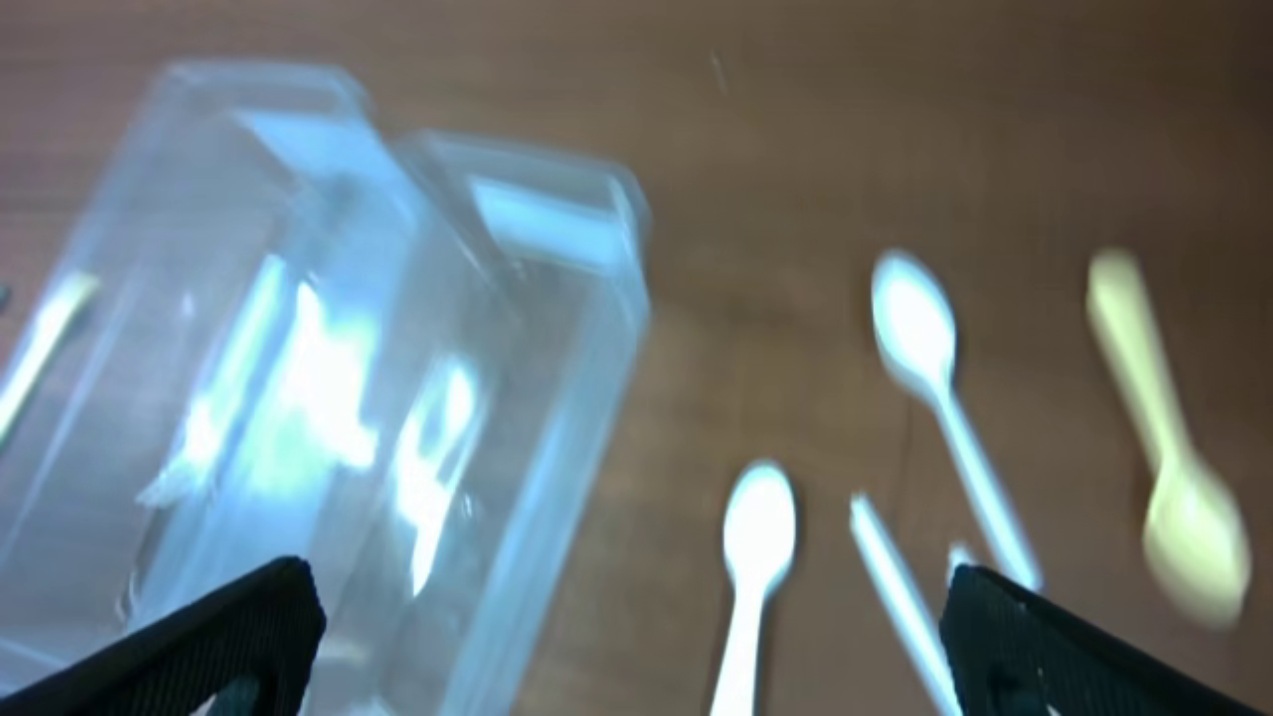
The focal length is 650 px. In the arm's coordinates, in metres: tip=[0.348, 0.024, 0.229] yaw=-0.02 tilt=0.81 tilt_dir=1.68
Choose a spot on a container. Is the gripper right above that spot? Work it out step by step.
Container: pixel (329, 386)
Where the gripper would land: (697, 603)
Gap right in the image ≈ -0.218 m
Gap up in the image ≈ 0.121 m
Image right, in the arm's axes = (cos(yaw), sin(yaw)) = (cos(-0.02), sin(-0.02)) = (1.000, -0.020)
Image up, in the arm's axes = (-sin(yaw), cos(yaw)) = (0.020, 1.000)
Move = gap right * image right + gap up * image up = -0.218 * (1.000, -0.020) + 0.121 * (0.020, 1.000) = (-0.216, 0.125) m
New position = tip + move = (0.348, 0.024) + (-0.216, 0.125) = (0.132, 0.149) m
Length of the move = sqrt((-0.216)^2 + 0.125^2) = 0.250 m
Lined up (within 0.02 m)? 0.250 >= 0.02, so no
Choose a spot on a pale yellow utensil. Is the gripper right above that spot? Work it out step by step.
Pale yellow utensil: pixel (1196, 534)
Where the gripper would land: (697, 603)
Gap right in the image ≈ 0.225 m
Gap up in the image ≈ 0.032 m
Image right, in the arm's axes = (cos(yaw), sin(yaw)) = (cos(-0.02), sin(-0.02)) = (1.000, -0.020)
Image up, in the arm's axes = (-sin(yaw), cos(yaw)) = (0.020, 1.000)
Move = gap right * image right + gap up * image up = 0.225 * (1.000, -0.020) + 0.032 * (0.020, 1.000) = (0.226, 0.028) m
New position = tip + move = (0.348, 0.024) + (0.226, 0.028) = (0.574, 0.052) m
Length of the move = sqrt(0.226^2 + 0.028^2) = 0.228 m
Lined up (within 0.02 m)? 0.228 >= 0.02, so no
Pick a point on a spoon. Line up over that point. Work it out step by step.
Spoon: pixel (908, 299)
Where the gripper would land: (697, 603)
Gap right in the image ≈ 0.118 m
Gap up in the image ≈ 0.154 m
Image right, in the arm's axes = (cos(yaw), sin(yaw)) = (cos(-0.02), sin(-0.02)) = (1.000, -0.020)
Image up, in the arm's axes = (-sin(yaw), cos(yaw)) = (0.020, 1.000)
Move = gap right * image right + gap up * image up = 0.118 * (1.000, -0.020) + 0.154 * (0.020, 1.000) = (0.121, 0.152) m
New position = tip + move = (0.348, 0.024) + (0.121, 0.152) = (0.469, 0.176) m
Length of the move = sqrt(0.121^2 + 0.152^2) = 0.194 m
Lined up to begin with (within 0.02 m)? 0.194 >= 0.02, so no
